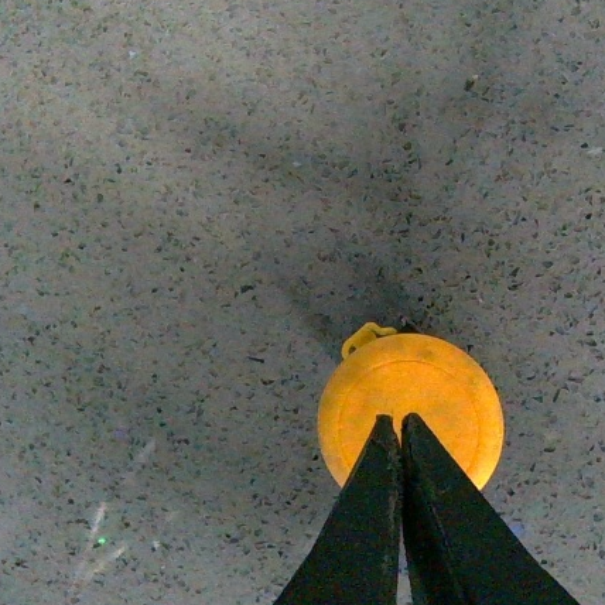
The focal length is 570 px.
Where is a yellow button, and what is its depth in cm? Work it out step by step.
Position in the image: (402, 375)
Opposite edges: (320, 407), (502, 412)
Size in pixels = sqrt((502 - 320)^2 + (412 - 407)^2) = 182 px
True size ≈ 3.6 cm
Distance from the camera = focal length * true size / size in pixels = 570 * 3.6 / 182 = 11.3 cm
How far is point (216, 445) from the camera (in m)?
0.191
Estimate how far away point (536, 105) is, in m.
0.177
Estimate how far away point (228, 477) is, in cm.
19.0
